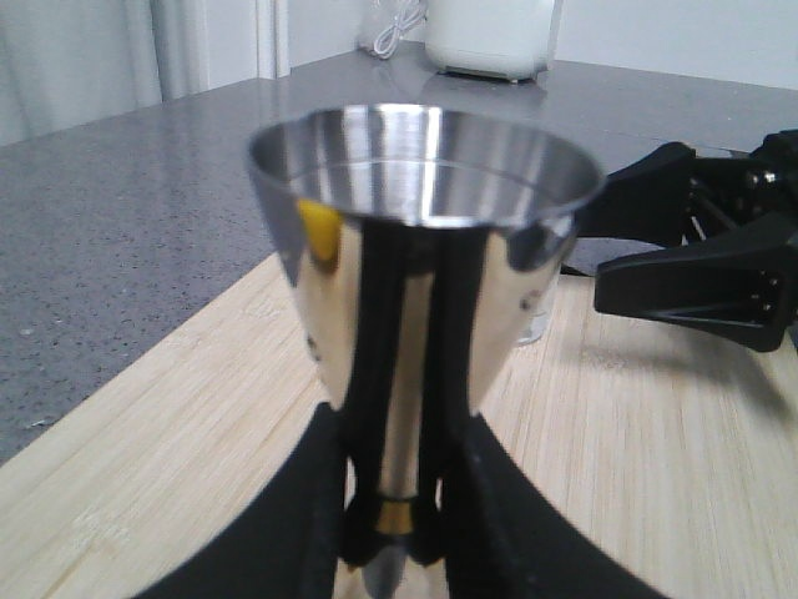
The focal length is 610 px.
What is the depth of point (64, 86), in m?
0.594
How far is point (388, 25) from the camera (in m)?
1.082
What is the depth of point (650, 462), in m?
0.228
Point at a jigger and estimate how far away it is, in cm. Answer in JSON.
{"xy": [422, 224], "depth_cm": 6.4}
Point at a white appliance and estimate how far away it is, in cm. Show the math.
Location: (489, 38)
Edges: (425, 40), (554, 40)
Size in the image = 554 - 425 = 129 px
Physical size: about 20.1 cm
Distance from the camera = focal length * physical size / size in the image = 610 * 20.1 / 129 = 95.0 cm
